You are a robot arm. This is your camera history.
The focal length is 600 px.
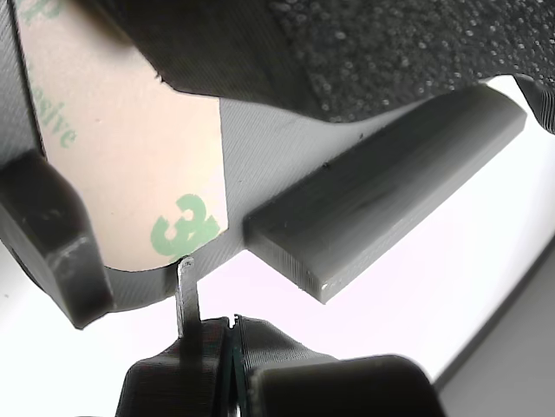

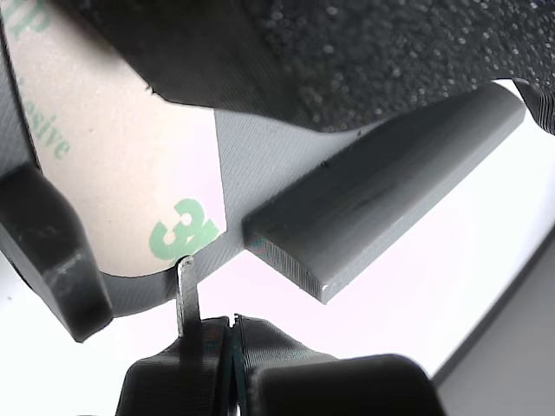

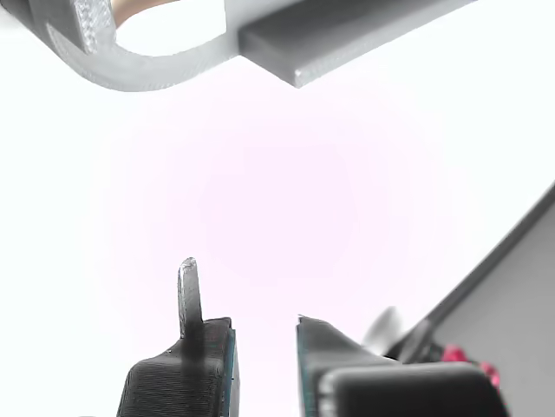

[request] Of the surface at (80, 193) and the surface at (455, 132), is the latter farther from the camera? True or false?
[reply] true
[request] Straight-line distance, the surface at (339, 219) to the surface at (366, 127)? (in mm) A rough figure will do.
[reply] The direct distance between the surface at (339, 219) and the surface at (366, 127) works out to 57 millimeters.
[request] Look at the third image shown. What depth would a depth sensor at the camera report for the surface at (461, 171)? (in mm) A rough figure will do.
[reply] The camera sees the surface at (461, 171) at a depth of 416 millimeters.
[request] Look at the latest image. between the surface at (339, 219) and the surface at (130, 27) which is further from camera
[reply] Between the surface at (339, 219) and the surface at (130, 27), the one lying at greater depth is the surface at (339, 219).
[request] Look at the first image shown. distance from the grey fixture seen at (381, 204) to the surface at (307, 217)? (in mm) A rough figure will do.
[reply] The direct distance between the grey fixture seen at (381, 204) and the surface at (307, 217) works out to 16 millimeters.
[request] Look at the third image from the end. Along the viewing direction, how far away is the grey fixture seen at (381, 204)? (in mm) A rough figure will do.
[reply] The grey fixture seen at (381, 204) appears at a camera distance of 122 millimeters.
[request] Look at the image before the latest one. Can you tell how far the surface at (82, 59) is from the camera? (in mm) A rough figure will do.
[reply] The surface at (82, 59) is at a depth of 70 millimeters.
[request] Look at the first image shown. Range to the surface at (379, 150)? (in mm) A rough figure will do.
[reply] Relative to the camera, the surface at (379, 150) sits at a depth of 134 millimeters.
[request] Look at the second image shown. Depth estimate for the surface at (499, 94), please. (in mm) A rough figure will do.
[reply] The surface at (499, 94) has a depth from the camera of 152 millimeters.
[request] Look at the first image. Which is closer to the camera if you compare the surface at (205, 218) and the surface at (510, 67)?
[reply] Between the surface at (205, 218) and the surface at (510, 67), the one more in the foreground is the surface at (510, 67).
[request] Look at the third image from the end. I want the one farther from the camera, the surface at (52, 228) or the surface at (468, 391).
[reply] From the camera's viewpoint, the farther of the surface at (52, 228) and the surface at (468, 391) is the surface at (468, 391).
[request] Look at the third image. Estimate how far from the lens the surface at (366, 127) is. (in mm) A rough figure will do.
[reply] From where the picture was taken, the surface at (366, 127) is about 295 millimeters away.
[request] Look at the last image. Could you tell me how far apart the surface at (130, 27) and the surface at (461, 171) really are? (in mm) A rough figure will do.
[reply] The actual distance between the surface at (130, 27) and the surface at (461, 171) is close to 338 millimeters.
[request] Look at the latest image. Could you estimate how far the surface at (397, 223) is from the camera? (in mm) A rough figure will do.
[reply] The surface at (397, 223) sits 382 millimeters from the camera.
